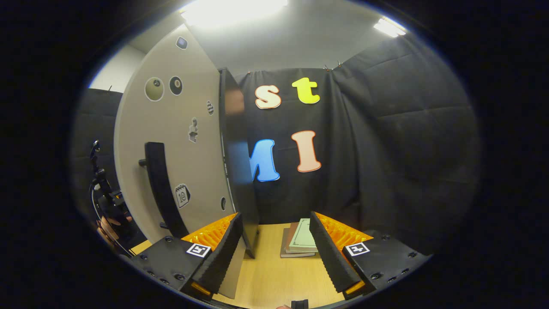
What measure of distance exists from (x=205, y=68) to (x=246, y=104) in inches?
25.85

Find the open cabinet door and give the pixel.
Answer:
(171, 141)

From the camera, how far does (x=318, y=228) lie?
10.7cm

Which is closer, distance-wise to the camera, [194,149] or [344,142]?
[194,149]

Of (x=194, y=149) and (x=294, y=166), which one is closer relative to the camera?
(x=194, y=149)

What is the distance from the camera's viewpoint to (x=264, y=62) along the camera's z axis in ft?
3.136

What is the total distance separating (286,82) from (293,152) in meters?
0.634

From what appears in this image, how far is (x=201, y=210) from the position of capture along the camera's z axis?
22.5 centimetres

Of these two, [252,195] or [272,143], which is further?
[272,143]

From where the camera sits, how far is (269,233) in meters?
0.693

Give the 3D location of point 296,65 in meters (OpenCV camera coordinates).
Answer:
(0.185, -0.918, 0.937)

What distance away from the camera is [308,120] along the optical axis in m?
0.885

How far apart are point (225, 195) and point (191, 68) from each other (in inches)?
15.66

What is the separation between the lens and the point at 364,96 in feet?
2.008

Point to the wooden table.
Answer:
(270, 274)

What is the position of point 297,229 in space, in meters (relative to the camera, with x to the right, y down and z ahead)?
(0.104, 0.389, 0.562)

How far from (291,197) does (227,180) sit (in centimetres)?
57.0

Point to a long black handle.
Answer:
(161,189)

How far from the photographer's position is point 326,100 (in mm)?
875

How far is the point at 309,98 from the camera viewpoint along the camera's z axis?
2.936ft
